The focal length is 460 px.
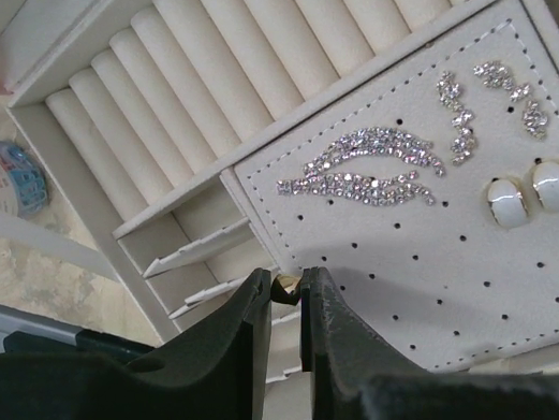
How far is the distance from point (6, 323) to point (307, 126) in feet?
1.150

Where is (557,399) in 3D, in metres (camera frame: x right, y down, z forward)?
(0.019, 0.013, 0.031)

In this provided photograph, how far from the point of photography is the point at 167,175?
0.609 ft

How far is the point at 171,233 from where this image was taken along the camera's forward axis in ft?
0.708

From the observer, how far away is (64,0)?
0.527 feet

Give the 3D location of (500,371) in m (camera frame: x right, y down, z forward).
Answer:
(0.068, 0.049, 0.136)

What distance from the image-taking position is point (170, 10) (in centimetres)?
15.8

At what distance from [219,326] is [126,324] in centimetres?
26.2

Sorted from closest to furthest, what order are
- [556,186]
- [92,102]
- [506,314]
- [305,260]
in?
[556,186]
[506,314]
[305,260]
[92,102]

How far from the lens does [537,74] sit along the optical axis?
0.374 ft

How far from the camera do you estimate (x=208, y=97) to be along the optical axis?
16.6 centimetres

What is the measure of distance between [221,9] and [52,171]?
0.092 metres

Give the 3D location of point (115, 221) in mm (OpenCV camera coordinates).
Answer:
(-67, 5, 196)

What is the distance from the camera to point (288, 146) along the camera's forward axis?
152 millimetres

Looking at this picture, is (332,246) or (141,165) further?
(141,165)

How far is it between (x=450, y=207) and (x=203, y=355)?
8.8 cm

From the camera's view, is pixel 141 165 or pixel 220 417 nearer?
pixel 220 417

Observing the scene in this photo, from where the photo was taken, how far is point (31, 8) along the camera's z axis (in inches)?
6.59

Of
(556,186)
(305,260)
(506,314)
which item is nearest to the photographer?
(556,186)

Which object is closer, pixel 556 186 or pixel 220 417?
pixel 220 417

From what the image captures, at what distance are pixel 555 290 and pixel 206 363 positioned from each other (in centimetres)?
10.6

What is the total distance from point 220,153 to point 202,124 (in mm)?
12

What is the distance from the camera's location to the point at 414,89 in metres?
0.129
